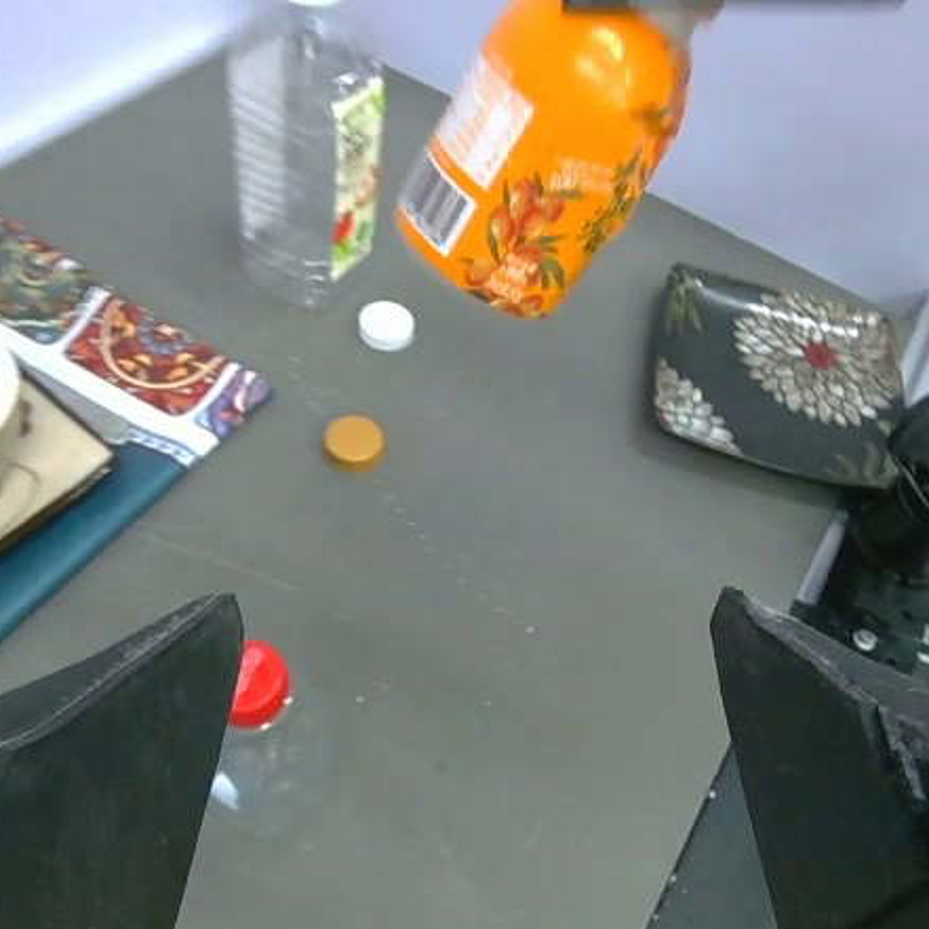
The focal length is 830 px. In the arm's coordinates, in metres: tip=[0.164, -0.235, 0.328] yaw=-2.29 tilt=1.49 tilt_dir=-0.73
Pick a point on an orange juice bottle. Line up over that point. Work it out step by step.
Orange juice bottle: pixel (552, 135)
Going straight down, the gripper lands at: (395, 915)
Gap right in the image ≈ 0.020 m
Gap up in the image ≈ 0.141 m
Image right, in the arm's axes = (cos(yaw), sin(yaw)) = (cos(-2.29), sin(-2.29)) = (-0.659, -0.752)
Image up, in the arm's axes = (-sin(yaw), cos(yaw)) = (0.752, -0.659)
Move = gap right · image right + gap up · image up = 0.020 · (-0.659, -0.752) + 0.141 · (0.752, -0.659) = (0.093, -0.108) m
New position = tip + move = (0.164, -0.235) + (0.093, -0.108) = (0.257, -0.343) m
Distance to move = √(0.093² + (-0.108)²) = 0.143 m
Lined up before the move (within 0.02 m)? 0.143 ≥ 0.02, so no
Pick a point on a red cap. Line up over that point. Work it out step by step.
Red cap: pixel (262, 689)
Going straight down, the gripper lands at: (395, 915)
Gap right in the image ≈ -0.058 m
Gap up in the image ≈ 0.049 m
Image right, in the arm's axes = (cos(yaw), sin(yaw)) = (cos(-2.29), sin(-2.29)) = (-0.659, -0.752)
Image up, in the arm's axes = (-sin(yaw), cos(yaw)) = (0.752, -0.659)
Move = gap right · image right + gap up · image up = -0.058 · (-0.659, -0.752) + 0.049 · (0.752, -0.659) = (0.075, 0.011) m
New position = tip + move = (0.164, -0.235) + (0.075, 0.011) = (0.239, -0.224) m
Distance to move = √(0.075² + 0.011²) = 0.076 m
Lined up before the move (within 0.02 m)? 0.076 ≥ 0.02, so no
